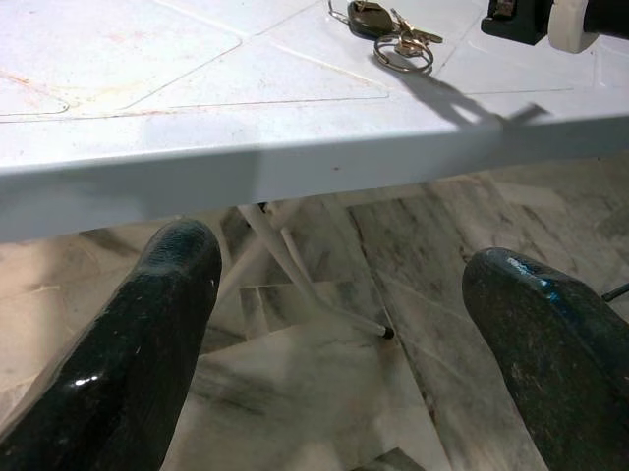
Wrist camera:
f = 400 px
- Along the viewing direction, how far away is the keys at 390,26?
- 28.7 centimetres.
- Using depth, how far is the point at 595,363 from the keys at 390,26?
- 28.3 centimetres.
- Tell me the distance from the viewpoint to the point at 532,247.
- 124.3 centimetres.
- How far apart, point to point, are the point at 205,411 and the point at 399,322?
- 47.5 centimetres.
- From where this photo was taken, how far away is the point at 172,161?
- 17.2 centimetres.
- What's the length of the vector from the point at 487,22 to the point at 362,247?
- 86.2 centimetres.
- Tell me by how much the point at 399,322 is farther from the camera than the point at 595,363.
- 90.6 centimetres.
